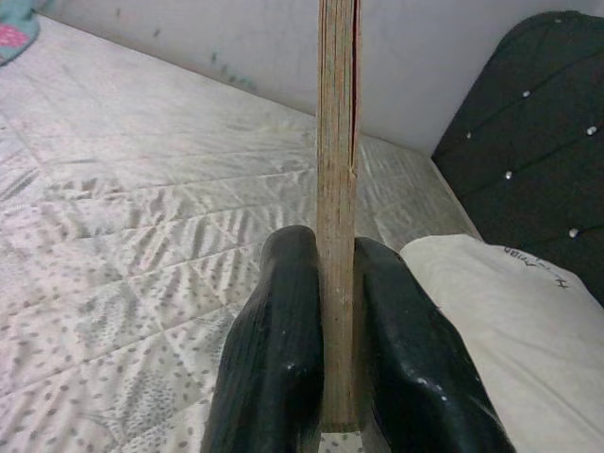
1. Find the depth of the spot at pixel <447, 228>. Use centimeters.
98.0 cm
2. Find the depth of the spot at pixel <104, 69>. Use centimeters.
95.8 cm
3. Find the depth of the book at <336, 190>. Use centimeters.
8.5 cm
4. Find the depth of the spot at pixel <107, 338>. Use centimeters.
43.6 cm
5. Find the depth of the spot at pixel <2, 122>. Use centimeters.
65.7 cm
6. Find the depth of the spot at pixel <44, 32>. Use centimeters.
99.1 cm
